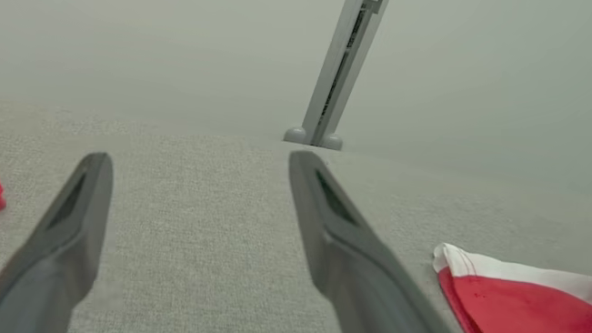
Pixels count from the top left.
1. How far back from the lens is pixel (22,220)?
Approx. 25.8 cm.
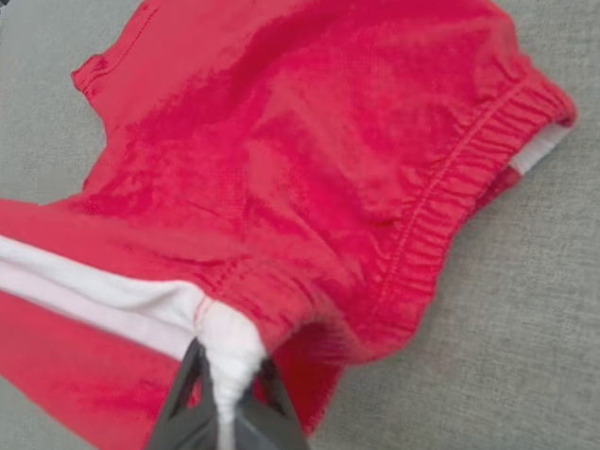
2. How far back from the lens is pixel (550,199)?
Approx. 17.3 cm.
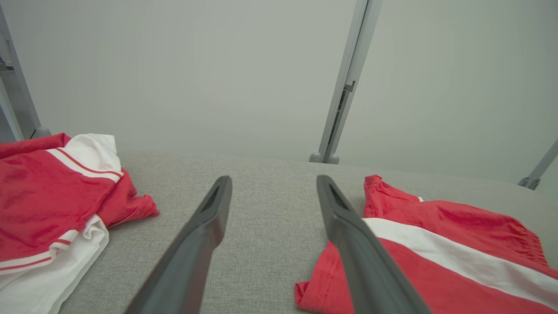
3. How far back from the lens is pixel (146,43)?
Approx. 59.2 cm.
